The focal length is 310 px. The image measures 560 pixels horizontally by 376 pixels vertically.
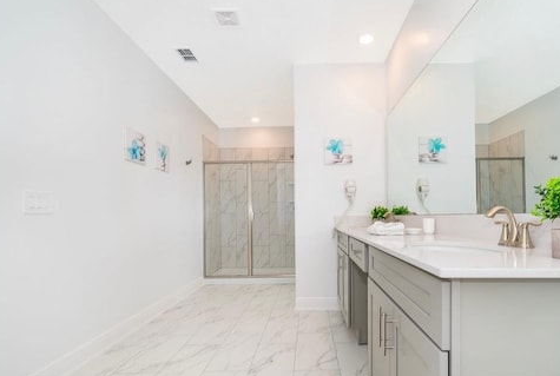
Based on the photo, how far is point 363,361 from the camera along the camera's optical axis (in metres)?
1.96

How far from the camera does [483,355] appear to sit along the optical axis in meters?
0.71

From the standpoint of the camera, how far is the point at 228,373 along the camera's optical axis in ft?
6.16

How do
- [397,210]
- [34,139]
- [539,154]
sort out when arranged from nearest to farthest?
[539,154] < [34,139] < [397,210]

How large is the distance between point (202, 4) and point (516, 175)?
2.36 m

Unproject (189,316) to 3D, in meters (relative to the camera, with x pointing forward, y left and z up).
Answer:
(3.06, 0.90, -1.28)

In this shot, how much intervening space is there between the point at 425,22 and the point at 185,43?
2.02 meters

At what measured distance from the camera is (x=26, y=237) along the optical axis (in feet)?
5.70

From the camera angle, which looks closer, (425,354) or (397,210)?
(425,354)

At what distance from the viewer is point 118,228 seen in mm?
2609

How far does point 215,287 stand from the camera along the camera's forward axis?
14.6ft

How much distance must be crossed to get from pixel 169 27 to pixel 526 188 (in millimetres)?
2780

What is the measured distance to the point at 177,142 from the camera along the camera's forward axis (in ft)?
12.8

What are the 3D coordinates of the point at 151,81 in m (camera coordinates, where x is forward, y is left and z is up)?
(3.24, 1.27, 1.04)

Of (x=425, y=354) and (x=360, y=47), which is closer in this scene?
(x=425, y=354)

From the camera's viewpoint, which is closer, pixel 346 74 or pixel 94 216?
pixel 94 216

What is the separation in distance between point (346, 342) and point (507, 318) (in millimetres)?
1792

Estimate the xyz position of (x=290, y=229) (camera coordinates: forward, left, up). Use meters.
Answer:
(5.09, -0.18, -0.69)

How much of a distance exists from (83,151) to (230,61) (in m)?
1.73

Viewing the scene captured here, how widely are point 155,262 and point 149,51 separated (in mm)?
2051

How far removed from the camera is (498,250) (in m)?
1.25

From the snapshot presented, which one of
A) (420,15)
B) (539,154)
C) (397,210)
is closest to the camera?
(539,154)

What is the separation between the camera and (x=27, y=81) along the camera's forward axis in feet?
5.95
